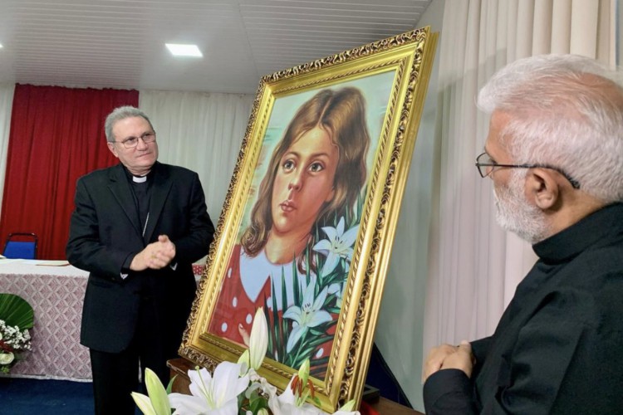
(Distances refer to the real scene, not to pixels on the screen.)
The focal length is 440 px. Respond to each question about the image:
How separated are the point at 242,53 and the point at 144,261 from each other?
3.66m

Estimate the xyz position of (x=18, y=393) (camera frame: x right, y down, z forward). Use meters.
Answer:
(-2.08, 1.32, 3.14)

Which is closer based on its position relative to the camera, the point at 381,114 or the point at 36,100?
the point at 381,114

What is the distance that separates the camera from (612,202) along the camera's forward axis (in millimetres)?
766

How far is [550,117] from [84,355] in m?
3.60

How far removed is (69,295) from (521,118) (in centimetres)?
349

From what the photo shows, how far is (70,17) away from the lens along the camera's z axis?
401 cm

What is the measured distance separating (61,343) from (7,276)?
638 millimetres

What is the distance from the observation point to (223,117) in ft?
22.5

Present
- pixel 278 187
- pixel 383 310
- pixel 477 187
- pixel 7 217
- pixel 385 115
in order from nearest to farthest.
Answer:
pixel 385 115 < pixel 278 187 < pixel 477 187 < pixel 383 310 < pixel 7 217

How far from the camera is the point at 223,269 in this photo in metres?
1.73

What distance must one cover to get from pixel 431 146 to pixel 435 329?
4.60 ft

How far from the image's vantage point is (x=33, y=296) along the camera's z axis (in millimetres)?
3361

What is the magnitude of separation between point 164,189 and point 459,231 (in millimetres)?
1426

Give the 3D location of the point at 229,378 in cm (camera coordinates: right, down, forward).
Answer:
(-12, 24, 63)

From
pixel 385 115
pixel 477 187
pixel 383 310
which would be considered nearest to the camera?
pixel 385 115

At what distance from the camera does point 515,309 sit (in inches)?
36.9

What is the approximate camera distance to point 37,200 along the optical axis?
6664 millimetres

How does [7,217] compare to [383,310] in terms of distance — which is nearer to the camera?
[383,310]

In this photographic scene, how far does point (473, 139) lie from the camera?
2.08 m

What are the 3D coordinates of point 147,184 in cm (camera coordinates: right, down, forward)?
(-75, -10, 203)

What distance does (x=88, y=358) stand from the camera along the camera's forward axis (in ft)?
11.0

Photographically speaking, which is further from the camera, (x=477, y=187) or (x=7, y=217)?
(x=7, y=217)
